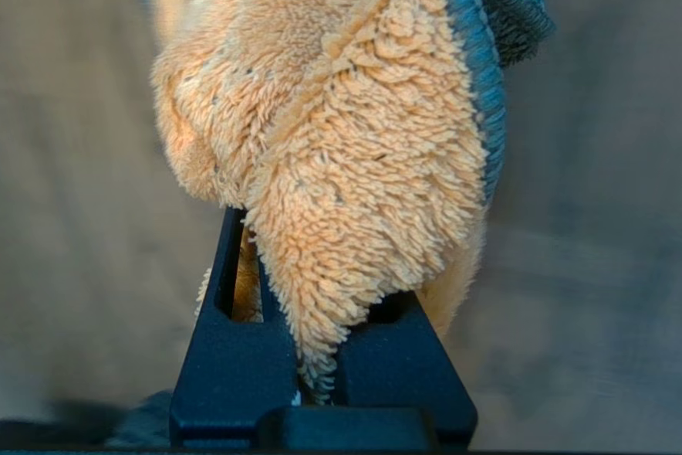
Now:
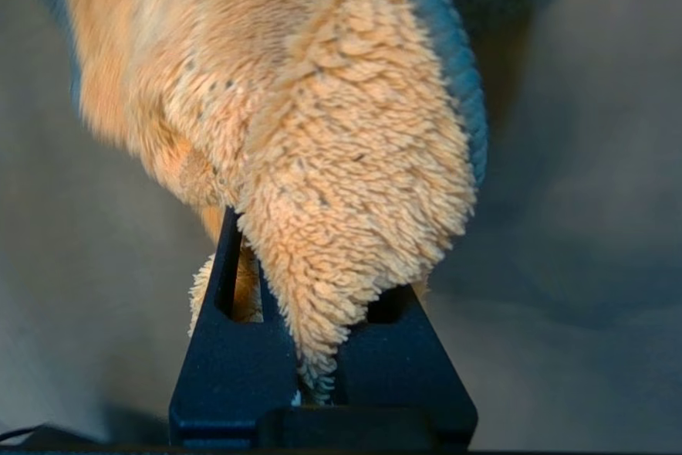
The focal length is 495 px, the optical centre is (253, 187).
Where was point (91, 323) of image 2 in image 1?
[27, 327]
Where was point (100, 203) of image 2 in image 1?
[17, 230]
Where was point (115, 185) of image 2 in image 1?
[24, 216]
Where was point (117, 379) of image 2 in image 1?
[54, 372]
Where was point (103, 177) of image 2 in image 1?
[15, 211]
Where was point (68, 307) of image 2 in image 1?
[8, 317]
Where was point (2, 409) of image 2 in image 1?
out of view
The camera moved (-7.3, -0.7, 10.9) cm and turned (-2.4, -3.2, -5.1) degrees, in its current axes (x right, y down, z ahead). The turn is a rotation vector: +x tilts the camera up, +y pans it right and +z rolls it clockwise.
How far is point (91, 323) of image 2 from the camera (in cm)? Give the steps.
Same point in image 1: (27, 327)
Lens distortion: small
Without the rotation = (27, 327) rotated by (2.4, 3.2, 5.1) degrees = (51, 283)
Shift in x = 51 - 91 = -40 px
Pixels from centre = 51 - 253 = -202 px
Depth = (focal length * move right - pixels from centre * move ahead) / shift = (495 * (-7.3) - (-202) * 10.9) / (-40) = (-3613.5 - (-2201.8)) / (-40) = -1411.7 / (-40) = 35.3 cm
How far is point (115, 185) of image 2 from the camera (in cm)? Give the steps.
Same point in image 1: (24, 216)
Lens distortion: small
Without the rotation = (24, 216) rotated by (2.4, 3.2, 5.1) degrees = (56, 176)
Shift in x = 56 - 115 = -59 px
Pixels from centre = 56 - 253 = -197 px
Depth = (focal length * move right - pixels from centre * move ahead) / shift = (495 * (-7.3) - (-197) * 10.9) / (-59) = (-3613.5 - (-2147.3)) / (-59) = -1466.2 / (-59) = 24.9 cm
